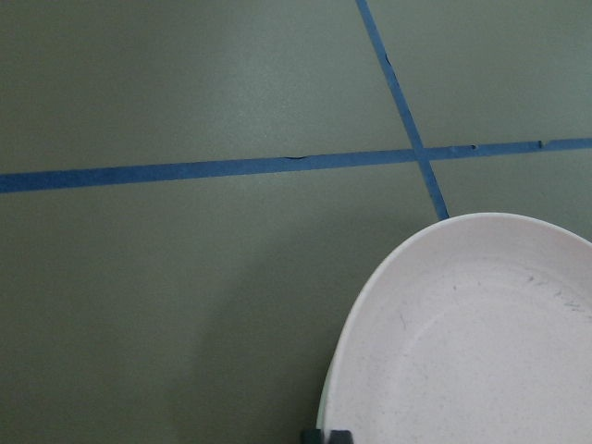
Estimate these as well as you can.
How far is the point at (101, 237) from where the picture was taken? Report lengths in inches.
8.3 inches
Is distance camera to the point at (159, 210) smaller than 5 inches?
nope
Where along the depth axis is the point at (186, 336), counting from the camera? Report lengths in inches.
8.2 inches
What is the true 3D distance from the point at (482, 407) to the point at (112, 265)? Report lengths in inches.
7.7 inches
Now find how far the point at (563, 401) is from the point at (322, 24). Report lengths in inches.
11.2 inches
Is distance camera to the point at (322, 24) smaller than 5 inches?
nope
